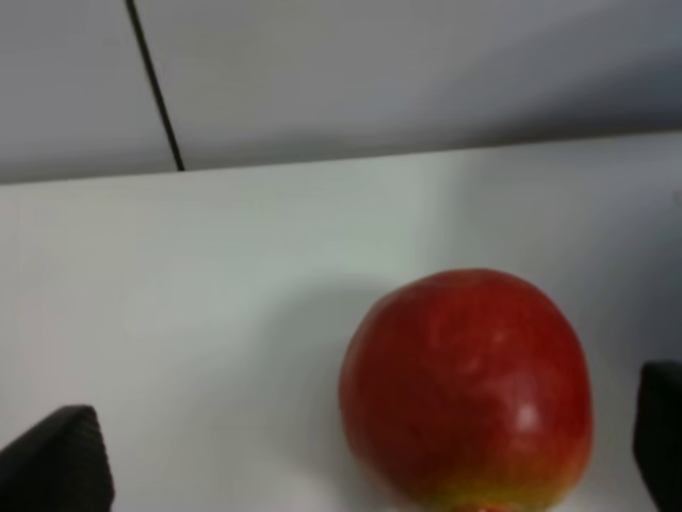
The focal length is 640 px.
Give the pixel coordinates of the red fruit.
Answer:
(468, 392)

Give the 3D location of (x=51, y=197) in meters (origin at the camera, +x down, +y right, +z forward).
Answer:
(-0.024, -0.112, 0.248)

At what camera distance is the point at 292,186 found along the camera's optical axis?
0.263 metres

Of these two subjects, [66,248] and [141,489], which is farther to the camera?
[66,248]

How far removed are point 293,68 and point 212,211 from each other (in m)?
0.068

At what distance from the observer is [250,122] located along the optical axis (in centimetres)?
28.6

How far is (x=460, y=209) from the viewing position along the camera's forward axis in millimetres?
265

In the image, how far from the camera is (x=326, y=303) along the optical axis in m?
0.235

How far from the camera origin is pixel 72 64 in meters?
0.245

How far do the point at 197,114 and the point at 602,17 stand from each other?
6.85 inches

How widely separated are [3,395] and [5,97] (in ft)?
0.387

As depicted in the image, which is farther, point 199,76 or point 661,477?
point 199,76

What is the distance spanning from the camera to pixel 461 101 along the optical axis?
0.297 metres

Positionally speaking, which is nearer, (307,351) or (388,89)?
(307,351)

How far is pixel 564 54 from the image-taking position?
0.930 ft

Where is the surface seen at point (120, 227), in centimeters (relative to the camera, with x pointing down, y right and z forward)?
(-1.2, -8.5, 24.3)

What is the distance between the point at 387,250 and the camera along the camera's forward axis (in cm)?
25.0
